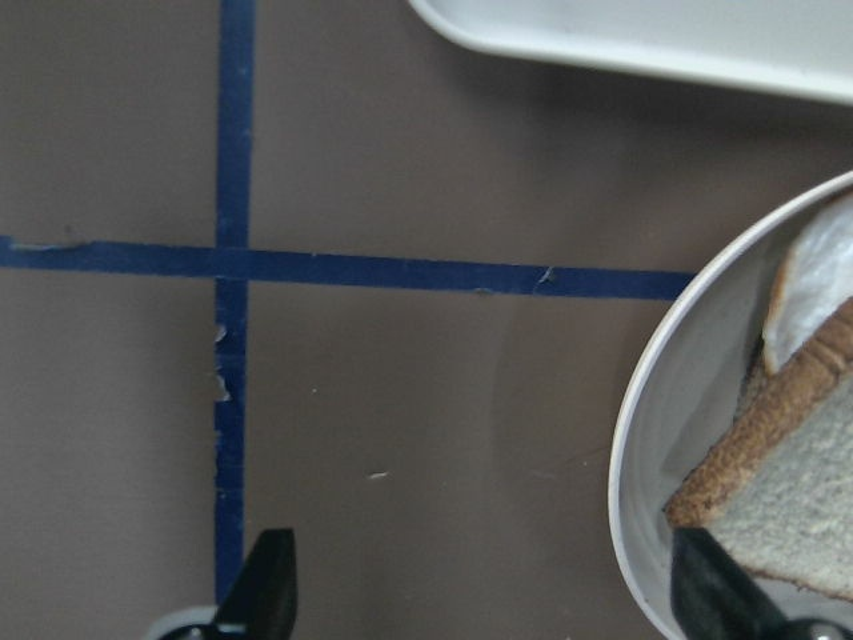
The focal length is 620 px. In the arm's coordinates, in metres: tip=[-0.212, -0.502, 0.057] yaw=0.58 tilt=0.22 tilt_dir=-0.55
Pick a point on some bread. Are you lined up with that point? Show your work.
Bread: pixel (771, 490)
Going straight down, the gripper lands at: (450, 439)
Gap right in the picture ~ 0.096 m
Gap up in the picture ~ -0.004 m
Picture right, in the arm's axes = (cos(yaw), sin(yaw)) = (cos(0.58), sin(0.58)) = (0.836, 0.548)
Picture up, in the arm's axes = (-sin(yaw), cos(yaw)) = (-0.548, 0.836)
Move = gap right * picture right + gap up * picture up = 0.096 * (0.836, 0.548) + (-0.004) * (-0.548, 0.836) = (0.082, 0.049) m
New position = tip + move = (-0.212, -0.502) + (0.082, 0.049) = (-0.130, -0.453) m
Distance to move = sqrt(0.082**2 + 0.049**2) = 0.096 m
Lined up (within 0.02 m)? 0.096 >= 0.02, so no
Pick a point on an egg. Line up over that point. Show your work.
Egg: pixel (816, 272)
Going straight down, the gripper lands at: (450, 439)
Gap right in the picture ~ 0.107 m
Gap up in the picture ~ 0.061 m
Picture right, in the arm's axes = (cos(yaw), sin(yaw)) = (cos(0.58), sin(0.58)) = (0.836, 0.548)
Picture up, in the arm's axes = (-sin(yaw), cos(yaw)) = (-0.548, 0.836)
Move = gap right * picture right + gap up * picture up = 0.107 * (0.836, 0.548) + 0.061 * (-0.548, 0.836) = (0.056, 0.110) m
New position = tip + move = (-0.212, -0.502) + (0.056, 0.110) = (-0.156, -0.392) m
Distance to move = sqrt(0.056**2 + 0.110**2) = 0.123 m
Lined up to begin with (within 0.02 m)? 0.123 >= 0.02, so no
